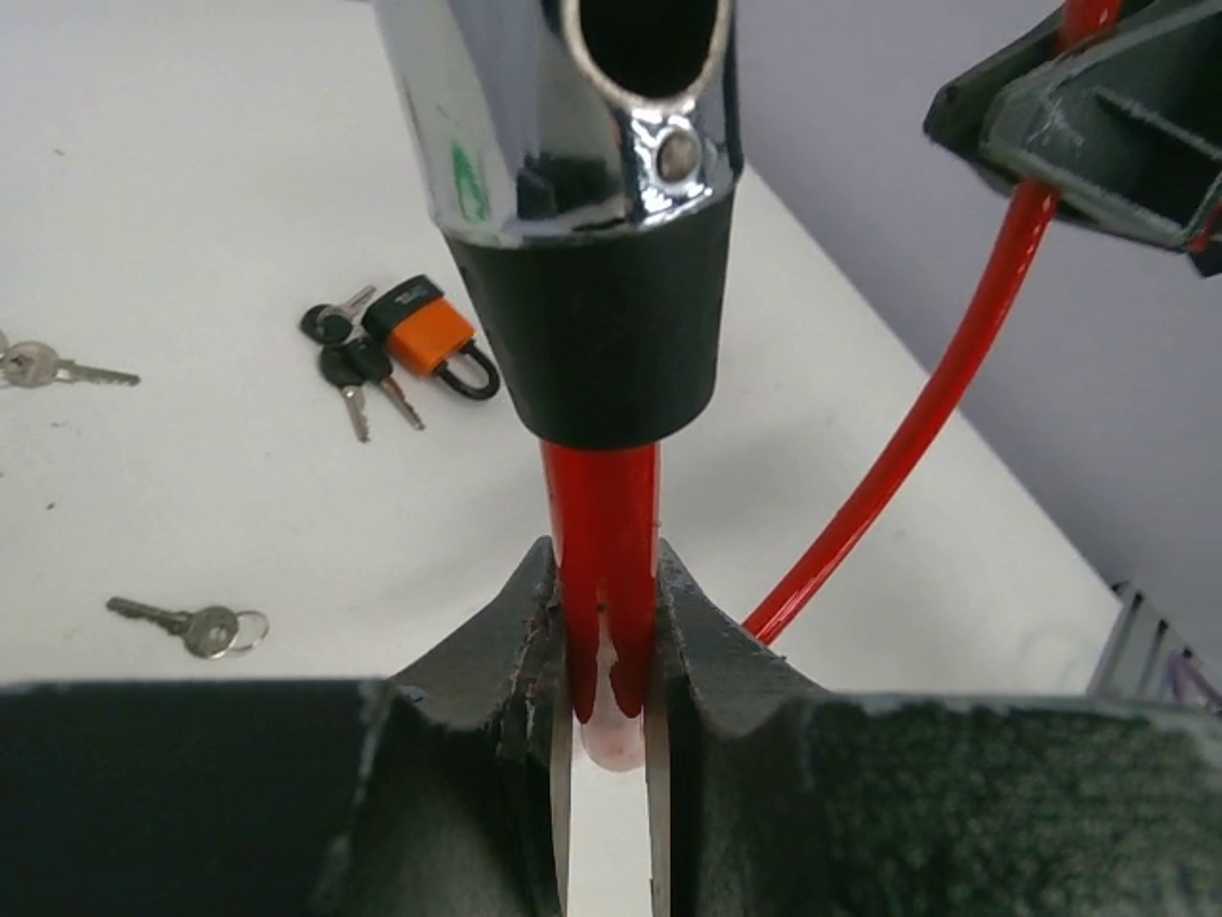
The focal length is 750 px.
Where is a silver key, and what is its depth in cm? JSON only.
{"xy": [210, 629], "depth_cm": 26.9}
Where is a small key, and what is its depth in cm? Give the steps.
Location: (337, 371)
Opposite edges: (326, 346), (366, 418)
Span in the image = √((366 − 326)² + (418 − 346)²) = 82 px
Real span ≈ 4.0 cm
Depth = focal length × real span / span in the image = 750 × 4.0 / 82 = 36.6 cm
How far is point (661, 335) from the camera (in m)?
0.070
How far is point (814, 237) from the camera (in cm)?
74.0
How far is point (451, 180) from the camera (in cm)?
6.2
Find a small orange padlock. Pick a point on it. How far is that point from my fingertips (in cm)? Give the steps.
Where the fingertips would meet: at (612, 557), depth ≈ 14.9 cm
Small orange padlock: at (413, 319), depth ≈ 37.3 cm
Ahead = object depth − fingertip depth = 37.3 − 14.9 = 22.4 cm
Right of the fingertips ≈ -9.9 cm
Down from the fingertips ≈ -9.1 cm
Total distance = √(ahead² + right² + down²) = √(22.4² + (-9.9)² + (-9.1)²) = 26.1 cm
